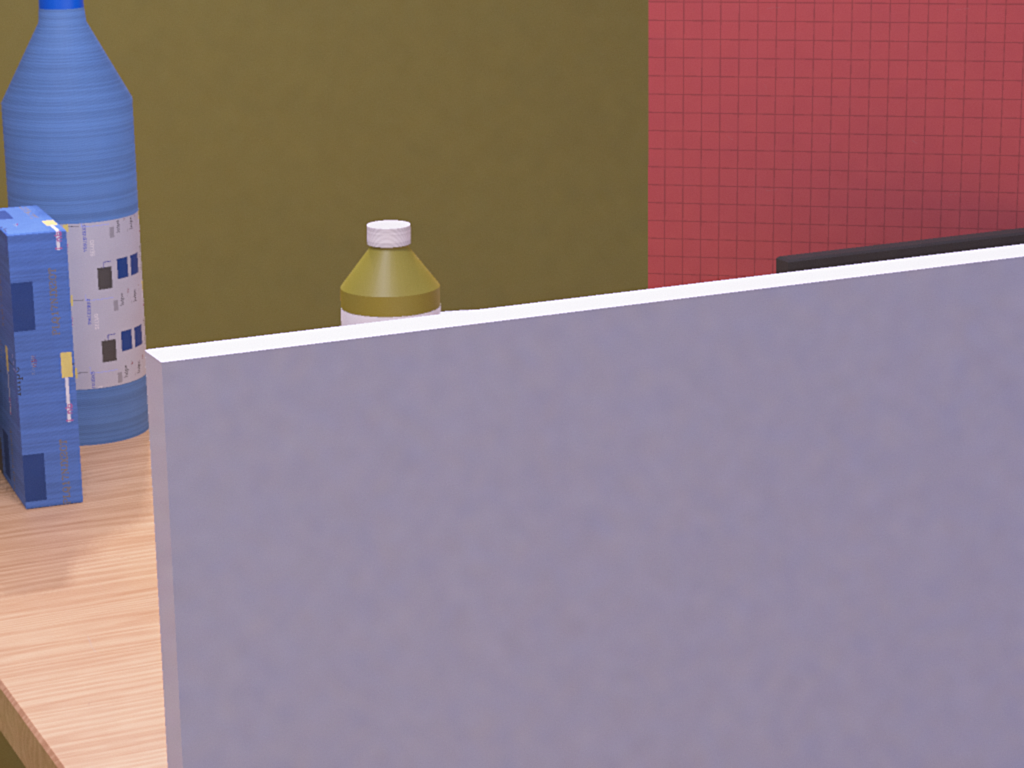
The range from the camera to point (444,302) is 2.26 m.
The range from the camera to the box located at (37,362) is 1.48 m.
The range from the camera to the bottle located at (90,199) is 1.60 m.
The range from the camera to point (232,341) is 0.87 m.
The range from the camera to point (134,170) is 1.63 m.
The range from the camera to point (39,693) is 1.20 m.
